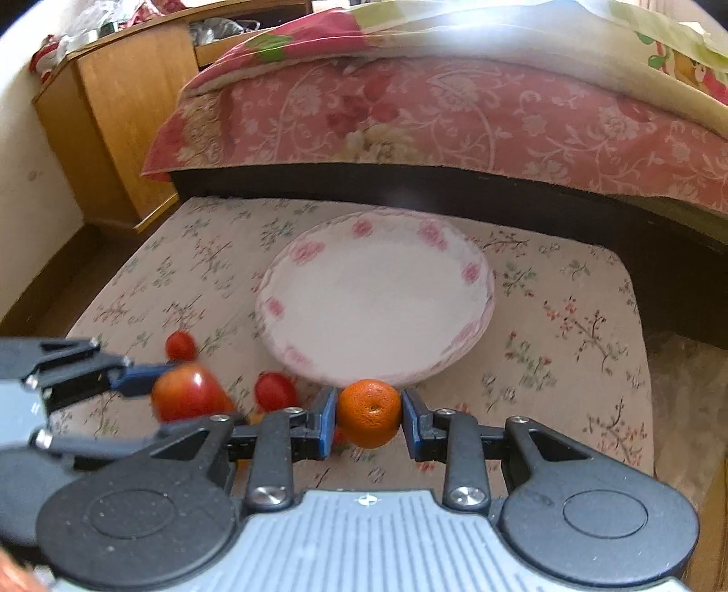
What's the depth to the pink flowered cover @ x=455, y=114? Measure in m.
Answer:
0.279 meters
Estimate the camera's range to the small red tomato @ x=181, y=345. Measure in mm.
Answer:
255 millimeters
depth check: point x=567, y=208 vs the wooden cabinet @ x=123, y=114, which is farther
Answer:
the wooden cabinet @ x=123, y=114
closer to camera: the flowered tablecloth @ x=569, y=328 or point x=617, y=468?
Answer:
point x=617, y=468
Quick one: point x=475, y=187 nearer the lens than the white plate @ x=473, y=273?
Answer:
no
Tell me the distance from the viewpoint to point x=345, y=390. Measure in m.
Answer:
0.132 meters
